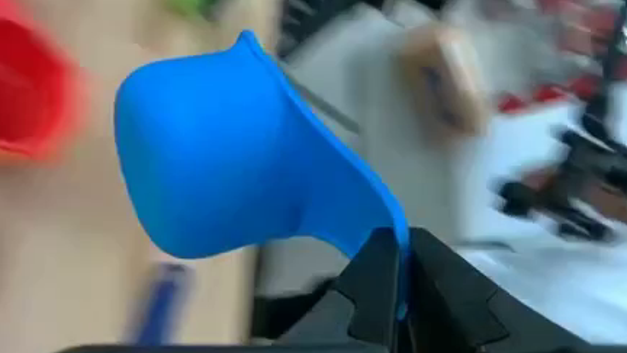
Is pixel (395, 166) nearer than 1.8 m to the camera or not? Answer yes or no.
No
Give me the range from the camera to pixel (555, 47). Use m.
3.72 m
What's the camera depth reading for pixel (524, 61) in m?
3.84 m
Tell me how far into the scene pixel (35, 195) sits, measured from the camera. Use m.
0.34 m
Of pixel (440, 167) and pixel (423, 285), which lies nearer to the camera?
Pixel (423, 285)
